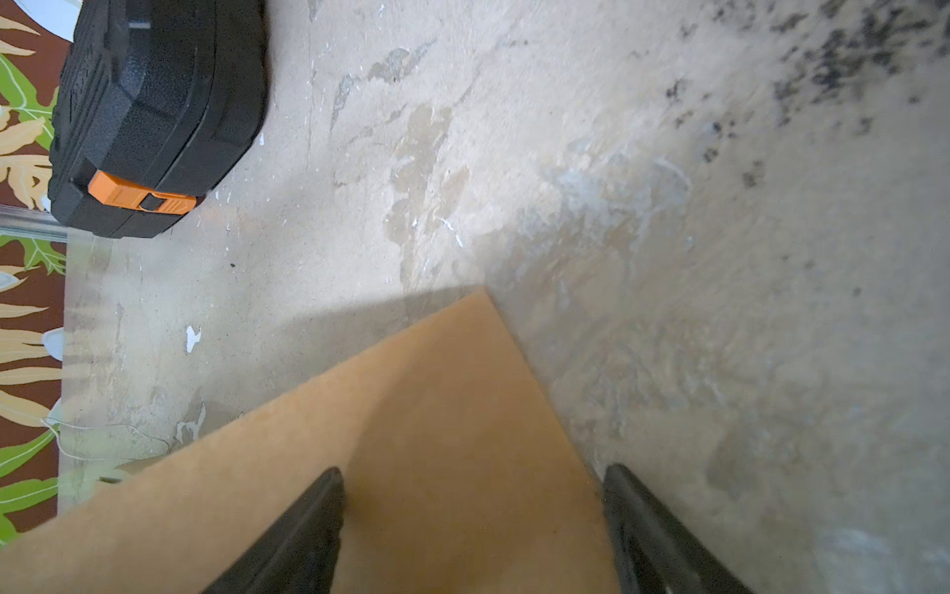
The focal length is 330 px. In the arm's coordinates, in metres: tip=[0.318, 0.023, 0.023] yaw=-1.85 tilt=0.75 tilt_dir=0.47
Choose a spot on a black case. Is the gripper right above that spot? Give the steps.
Black case: at (163, 79)
Spot straight below the gripper: (515, 454)
Error right in the image ≈ -0.178 m
Error up in the image ≈ 0.161 m
Image right, in the arm's axes = (cos(yaw), sin(yaw)) = (cos(-1.85), sin(-1.85)) = (-0.276, -0.961)
Image up, in the arm's axes = (-sin(yaw), cos(yaw)) = (0.961, -0.276)
Move = error right * image right + error up * image up = -0.178 * (-0.276, -0.961) + 0.161 * (0.961, -0.276) = (0.204, 0.127) m
New position = tip + move = (0.318, 0.023) + (0.204, 0.127) = (0.522, 0.150) m
Distance to move = sqrt(0.204^2 + 0.127^2) = 0.240 m
Lined up (within 0.02 m)? 0.240 >= 0.02, so no
